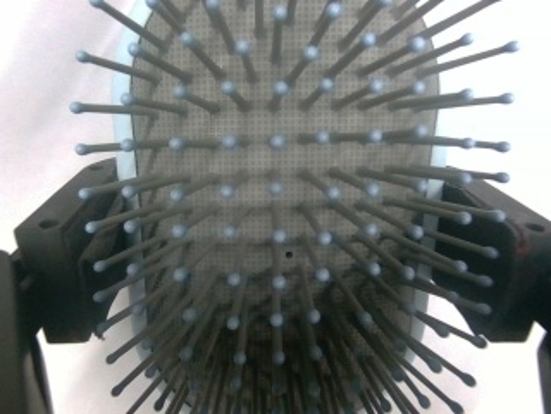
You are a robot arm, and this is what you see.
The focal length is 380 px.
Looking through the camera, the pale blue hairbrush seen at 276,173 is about 8.9 centimeters away.
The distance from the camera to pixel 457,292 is 9.4 centimeters.
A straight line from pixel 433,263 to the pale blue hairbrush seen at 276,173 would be 4.2 centimeters long.
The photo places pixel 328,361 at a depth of 9.6 centimeters.
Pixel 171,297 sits 9.4 centimeters from the camera.
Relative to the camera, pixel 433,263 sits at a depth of 8.8 centimeters.
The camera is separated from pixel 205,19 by 8.2 centimeters.
